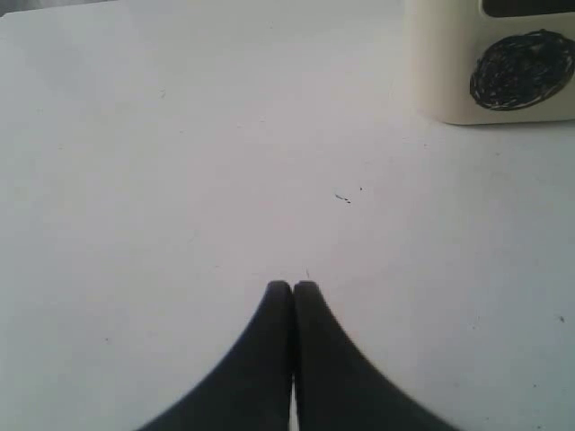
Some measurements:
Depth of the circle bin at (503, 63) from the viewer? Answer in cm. 20.2 cm
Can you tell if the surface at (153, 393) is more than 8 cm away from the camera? yes
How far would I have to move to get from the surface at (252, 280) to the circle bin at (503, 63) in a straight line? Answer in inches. 5.9 in
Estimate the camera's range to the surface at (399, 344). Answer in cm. 16.9 cm
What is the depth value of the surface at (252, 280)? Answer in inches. 7.8 in
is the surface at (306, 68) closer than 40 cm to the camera yes
